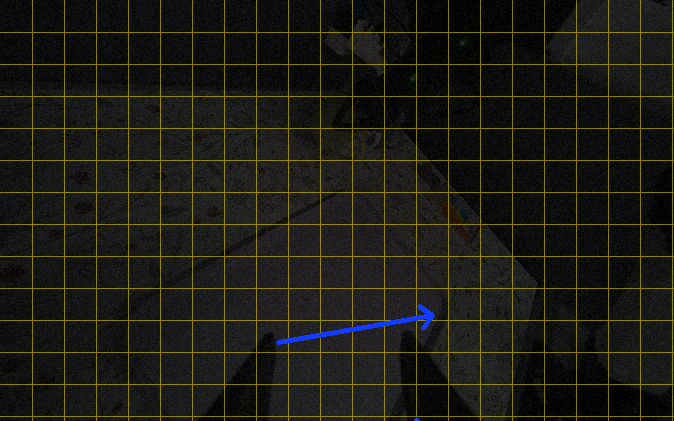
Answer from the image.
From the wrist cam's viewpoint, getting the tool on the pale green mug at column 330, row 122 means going up.
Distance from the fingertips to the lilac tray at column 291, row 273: 23.9 centimetres.
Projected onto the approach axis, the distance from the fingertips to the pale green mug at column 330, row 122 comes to 34.9 centimetres.
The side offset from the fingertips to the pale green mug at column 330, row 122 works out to 0.6 centimetres left.
